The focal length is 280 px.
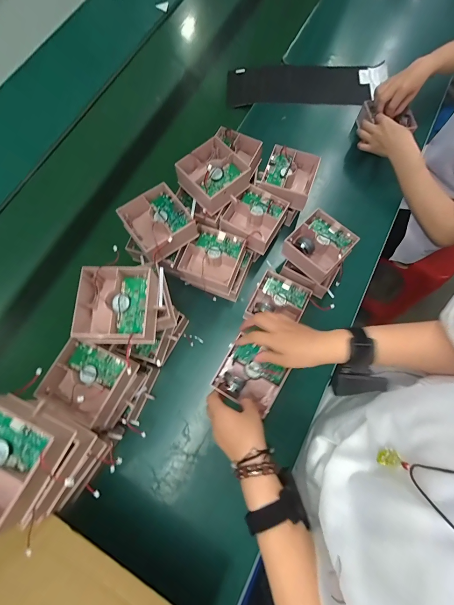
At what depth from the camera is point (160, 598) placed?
35.7 centimetres

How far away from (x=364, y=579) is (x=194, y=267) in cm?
46.5

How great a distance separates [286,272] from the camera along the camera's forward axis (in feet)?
1.85

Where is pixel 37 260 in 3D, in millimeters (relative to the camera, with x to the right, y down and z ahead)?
(-596, -133, 879)

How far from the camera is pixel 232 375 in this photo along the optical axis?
1.482 feet

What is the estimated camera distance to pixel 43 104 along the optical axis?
0.75 m

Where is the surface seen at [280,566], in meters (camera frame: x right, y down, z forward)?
(0.056, 0.277, 0.294)

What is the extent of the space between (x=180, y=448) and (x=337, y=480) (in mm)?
304

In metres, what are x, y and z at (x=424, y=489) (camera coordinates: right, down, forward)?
(0.153, 0.145, 0.216)

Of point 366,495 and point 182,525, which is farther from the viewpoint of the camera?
point 182,525

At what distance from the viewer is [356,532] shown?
0.805 ft

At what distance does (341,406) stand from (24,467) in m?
0.41

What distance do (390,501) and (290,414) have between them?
370 mm

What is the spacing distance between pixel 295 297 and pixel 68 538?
506 millimetres

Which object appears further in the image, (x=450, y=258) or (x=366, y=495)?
(x=450, y=258)

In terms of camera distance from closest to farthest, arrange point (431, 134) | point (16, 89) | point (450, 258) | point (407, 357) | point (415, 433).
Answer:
point (415, 433) → point (407, 357) → point (16, 89) → point (450, 258) → point (431, 134)

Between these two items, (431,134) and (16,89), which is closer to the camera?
(16,89)

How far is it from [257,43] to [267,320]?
151.1 centimetres

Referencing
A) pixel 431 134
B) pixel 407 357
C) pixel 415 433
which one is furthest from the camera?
pixel 431 134

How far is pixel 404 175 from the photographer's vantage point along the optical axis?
58.9 centimetres

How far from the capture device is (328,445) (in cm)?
39.7

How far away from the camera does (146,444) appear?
1.688 ft

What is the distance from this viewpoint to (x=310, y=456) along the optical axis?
0.41m
